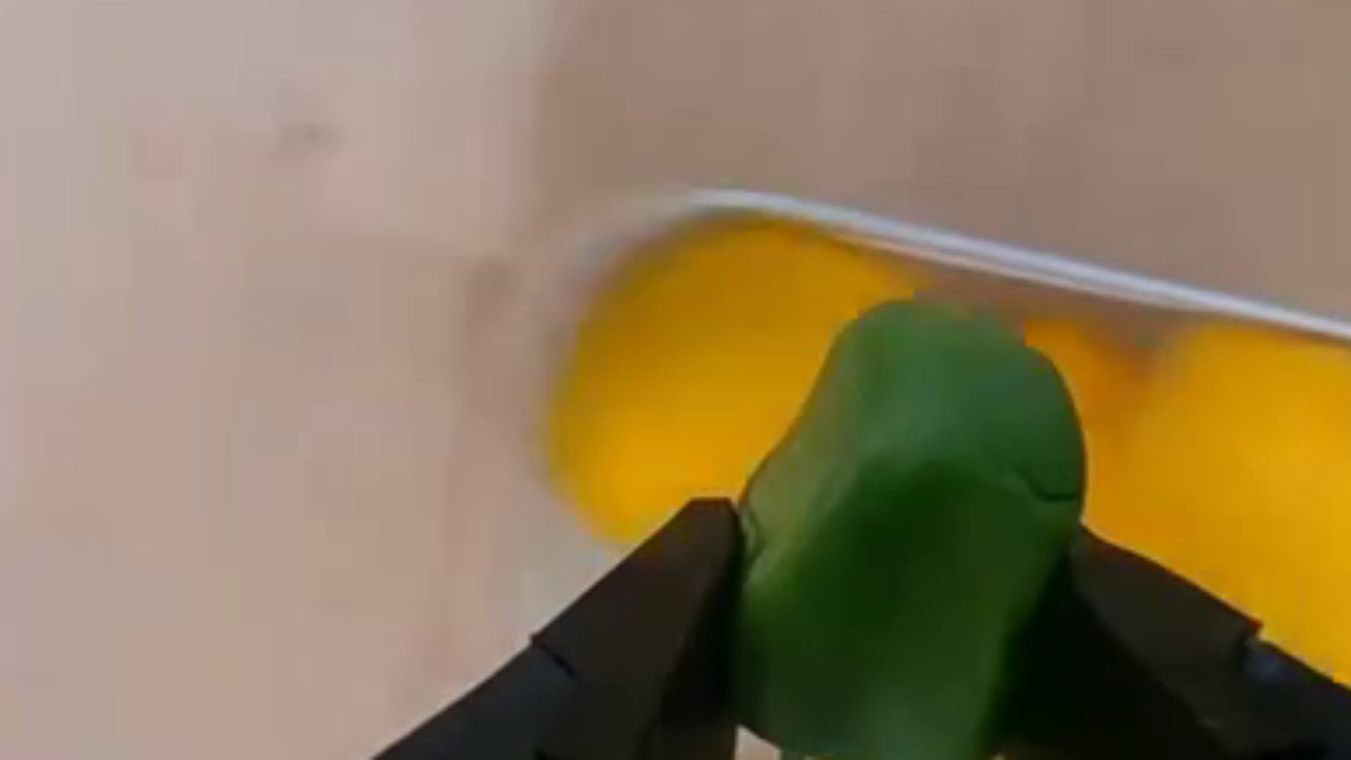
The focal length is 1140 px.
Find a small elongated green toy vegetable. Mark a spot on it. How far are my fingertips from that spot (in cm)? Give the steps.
Where the fingertips would meet: pixel (860, 571), depth ≈ 11.0 cm
Small elongated green toy vegetable: pixel (911, 495), depth ≈ 8.0 cm
Forward = object depth − fingertip depth = 8.0 − 11.0 = -3.0 cm
Right of the fingertips ≈ 0.1 cm
Down from the fingertips ≈ -1.0 cm
Straight-line distance = √(forward² + right² + down²) = √((-3.0)² + 0.1² + (-1.0)²) = 3.2 cm
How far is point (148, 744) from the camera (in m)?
0.209
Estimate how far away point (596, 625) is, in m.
0.078
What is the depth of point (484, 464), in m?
0.210
